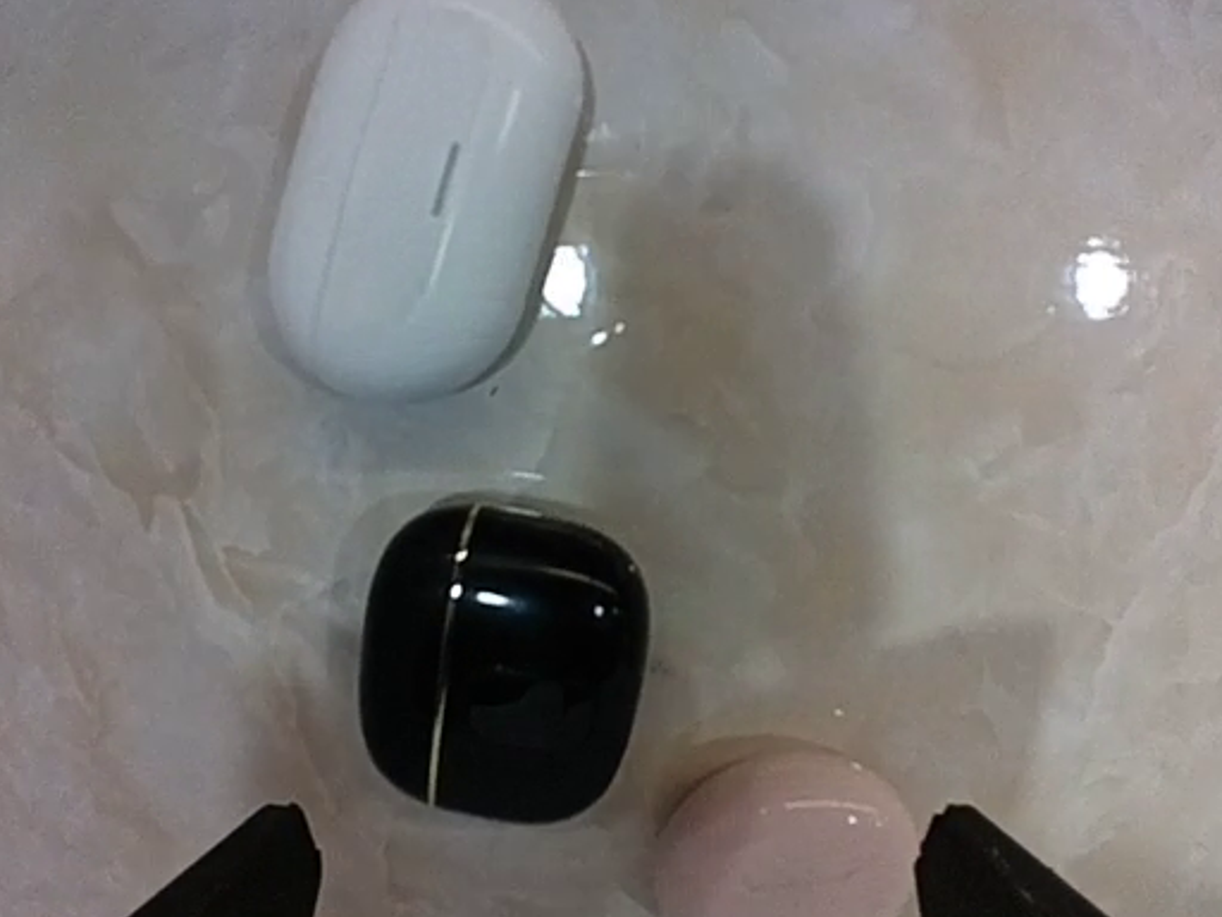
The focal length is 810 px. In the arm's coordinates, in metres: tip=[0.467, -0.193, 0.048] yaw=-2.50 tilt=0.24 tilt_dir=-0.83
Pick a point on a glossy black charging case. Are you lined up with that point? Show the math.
Glossy black charging case: at (507, 610)
Going straight down, the gripper lands at: (622, 735)
Gap right in the image: about -0.017 m
Gap up in the image: about 0.024 m
Image right, in the arm's axes = (cos(yaw), sin(yaw)) = (cos(-2.50), sin(-2.50)) = (-0.801, -0.598)
Image up, in the arm's axes = (-sin(yaw), cos(yaw)) = (0.598, -0.801)
Move = gap right * image right + gap up * image up = -0.017 * (-0.801, -0.598) + 0.024 * (0.598, -0.801) = (0.028, -0.009) m
Goal = tip + move = (0.467, -0.193) + (0.028, -0.009) = (0.495, -0.202) m
Distance to move = sqrt(0.028^2 + (-0.009)^2) = 0.029 m
Lined up (within 0.02 m)? 0.029 >= 0.02, so no
